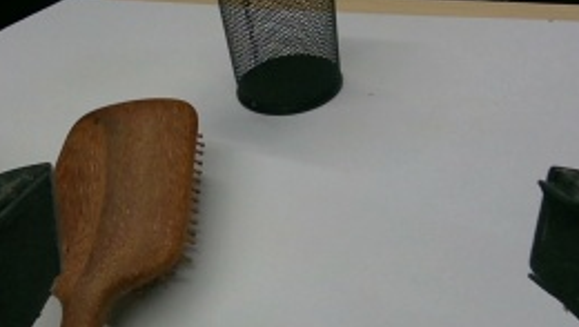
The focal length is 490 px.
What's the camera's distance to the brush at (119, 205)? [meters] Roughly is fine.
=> roughly 0.23 m
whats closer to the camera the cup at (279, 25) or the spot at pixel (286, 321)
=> the spot at pixel (286, 321)
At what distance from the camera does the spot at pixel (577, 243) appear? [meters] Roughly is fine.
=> roughly 0.08 m
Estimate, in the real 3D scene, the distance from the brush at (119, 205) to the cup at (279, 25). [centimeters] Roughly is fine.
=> roughly 16 cm
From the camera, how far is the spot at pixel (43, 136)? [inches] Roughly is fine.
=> roughly 15 in
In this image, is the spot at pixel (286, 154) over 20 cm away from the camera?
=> yep
